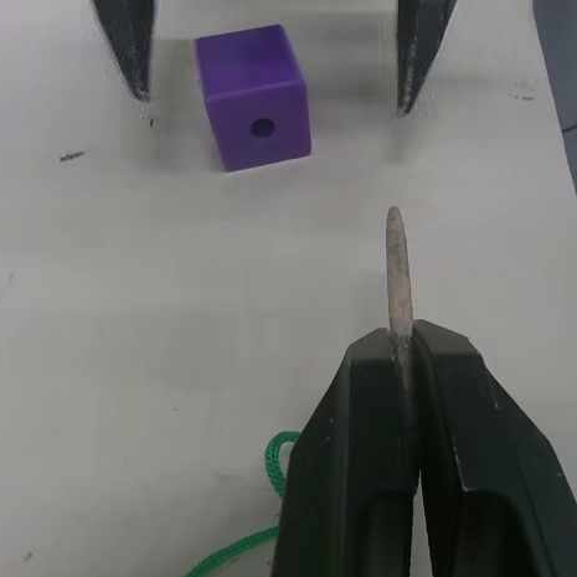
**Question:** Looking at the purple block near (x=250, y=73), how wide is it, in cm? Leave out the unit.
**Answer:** 2.7

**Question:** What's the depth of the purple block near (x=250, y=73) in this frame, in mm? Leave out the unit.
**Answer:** 135

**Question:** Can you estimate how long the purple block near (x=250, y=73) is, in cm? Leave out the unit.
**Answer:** 3.8

